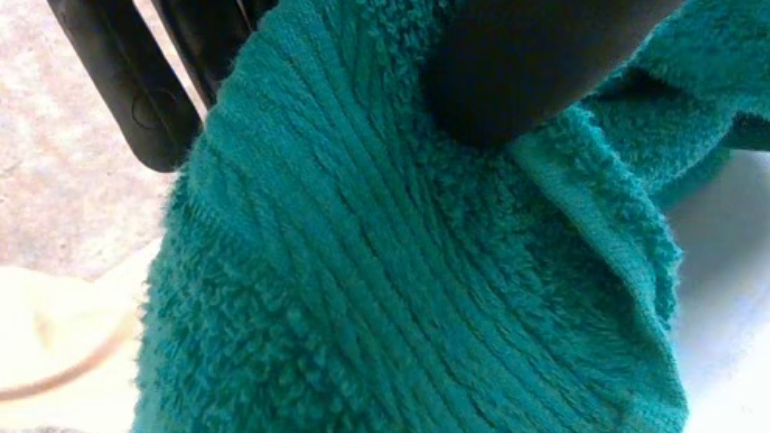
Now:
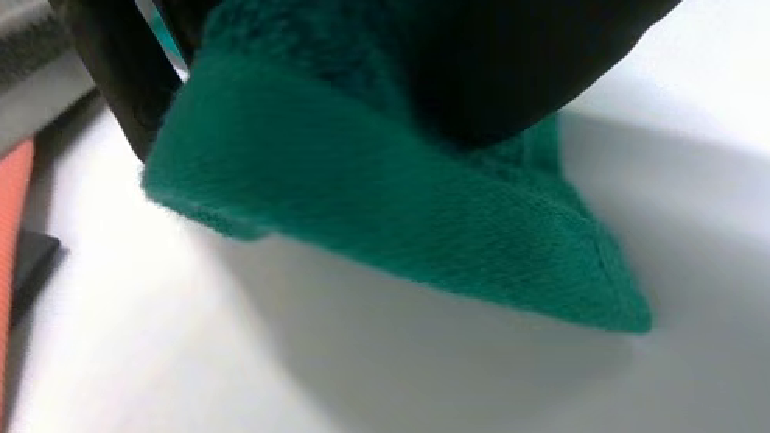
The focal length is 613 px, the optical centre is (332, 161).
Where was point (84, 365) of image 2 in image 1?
out of view
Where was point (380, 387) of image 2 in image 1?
out of view
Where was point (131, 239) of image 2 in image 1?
out of view
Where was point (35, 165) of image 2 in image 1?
out of view
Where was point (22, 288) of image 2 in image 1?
out of view
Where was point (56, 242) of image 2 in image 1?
out of view
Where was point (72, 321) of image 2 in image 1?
out of view
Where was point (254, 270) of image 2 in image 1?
out of view
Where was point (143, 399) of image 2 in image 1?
out of view
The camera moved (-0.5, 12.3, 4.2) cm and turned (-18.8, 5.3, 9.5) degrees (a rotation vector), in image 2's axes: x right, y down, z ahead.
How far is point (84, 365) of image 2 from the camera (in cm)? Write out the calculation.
Same point in image 1: out of view, so can't triangulate
Depth by eye ≈ 16.2 cm
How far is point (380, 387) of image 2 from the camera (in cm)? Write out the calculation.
Same point in image 1: out of view, so can't triangulate
Depth by eye ≈ 12.2 cm
